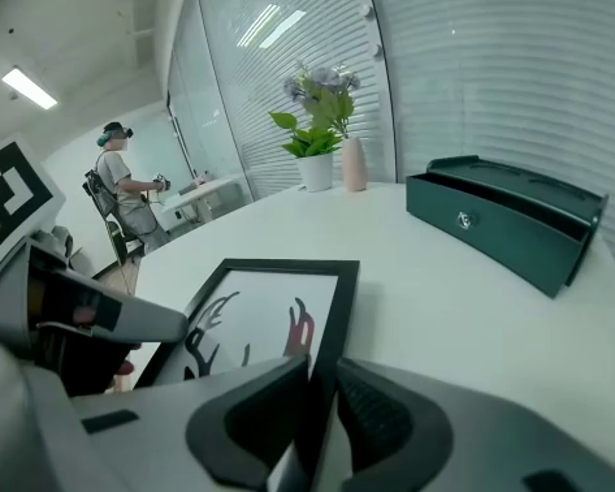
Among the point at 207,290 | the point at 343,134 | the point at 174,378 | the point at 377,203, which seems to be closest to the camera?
the point at 174,378

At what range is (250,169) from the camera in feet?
3.970

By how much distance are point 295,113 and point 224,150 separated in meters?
0.985

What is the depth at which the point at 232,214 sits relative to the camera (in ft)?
1.790

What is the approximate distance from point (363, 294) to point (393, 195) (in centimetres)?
29.3

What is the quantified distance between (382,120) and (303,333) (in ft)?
1.690

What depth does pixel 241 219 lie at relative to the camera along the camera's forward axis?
1.555ft

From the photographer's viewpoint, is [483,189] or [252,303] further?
[483,189]

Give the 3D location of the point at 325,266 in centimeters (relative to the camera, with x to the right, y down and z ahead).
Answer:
(1.4, 1.6, 15.4)

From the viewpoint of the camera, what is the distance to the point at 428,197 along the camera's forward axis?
236 mm

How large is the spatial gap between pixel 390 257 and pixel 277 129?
2.617ft

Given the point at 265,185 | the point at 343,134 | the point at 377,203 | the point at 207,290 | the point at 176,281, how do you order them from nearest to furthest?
the point at 207,290, the point at 176,281, the point at 377,203, the point at 343,134, the point at 265,185

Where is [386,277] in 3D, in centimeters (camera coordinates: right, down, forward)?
(7.9, 3.1, 18.4)

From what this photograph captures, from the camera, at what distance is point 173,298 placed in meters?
0.246

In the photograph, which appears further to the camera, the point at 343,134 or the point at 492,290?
the point at 343,134

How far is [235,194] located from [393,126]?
59.53 inches

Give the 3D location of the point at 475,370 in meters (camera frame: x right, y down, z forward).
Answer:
(0.108, 0.080, 0.086)

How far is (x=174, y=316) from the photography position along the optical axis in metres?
0.148

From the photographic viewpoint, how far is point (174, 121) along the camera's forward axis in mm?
2940

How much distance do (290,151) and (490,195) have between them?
0.471 m

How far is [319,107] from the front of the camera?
390 millimetres

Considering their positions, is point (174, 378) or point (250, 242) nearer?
point (174, 378)

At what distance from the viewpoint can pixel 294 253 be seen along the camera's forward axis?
0.271m
